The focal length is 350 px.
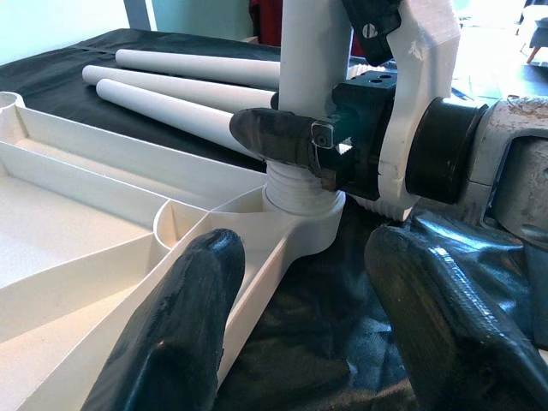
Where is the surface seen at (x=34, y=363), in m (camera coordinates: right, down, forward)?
(-0.118, 0.078, 0.167)

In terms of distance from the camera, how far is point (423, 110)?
5.50 inches

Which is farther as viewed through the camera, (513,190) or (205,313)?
(513,190)

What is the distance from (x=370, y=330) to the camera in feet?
0.633

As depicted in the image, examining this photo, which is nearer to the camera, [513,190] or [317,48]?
[513,190]

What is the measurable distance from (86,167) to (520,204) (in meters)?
0.312

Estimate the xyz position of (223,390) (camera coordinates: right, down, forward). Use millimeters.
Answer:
(-26, 91, 167)

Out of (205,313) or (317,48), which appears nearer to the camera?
(205,313)

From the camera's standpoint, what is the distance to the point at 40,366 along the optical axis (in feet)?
0.544

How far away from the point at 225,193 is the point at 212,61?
9.39 inches

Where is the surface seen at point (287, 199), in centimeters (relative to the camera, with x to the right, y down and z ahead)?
(0.6, -0.3, 21.1)

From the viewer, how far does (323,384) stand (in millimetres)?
171

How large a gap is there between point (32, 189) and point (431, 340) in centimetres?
30.5

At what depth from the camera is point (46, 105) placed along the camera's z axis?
42.1 centimetres

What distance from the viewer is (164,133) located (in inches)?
14.59

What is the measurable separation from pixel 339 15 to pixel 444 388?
144 mm

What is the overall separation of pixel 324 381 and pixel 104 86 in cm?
40.0

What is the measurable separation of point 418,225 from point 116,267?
0.684 feet

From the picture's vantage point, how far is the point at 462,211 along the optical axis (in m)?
0.142

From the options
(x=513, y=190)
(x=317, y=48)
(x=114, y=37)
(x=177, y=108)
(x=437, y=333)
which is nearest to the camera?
(x=437, y=333)

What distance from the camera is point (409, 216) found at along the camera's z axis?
265 millimetres

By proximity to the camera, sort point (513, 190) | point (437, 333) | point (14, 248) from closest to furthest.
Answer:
1. point (437, 333)
2. point (513, 190)
3. point (14, 248)

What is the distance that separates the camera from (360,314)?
7.87 inches
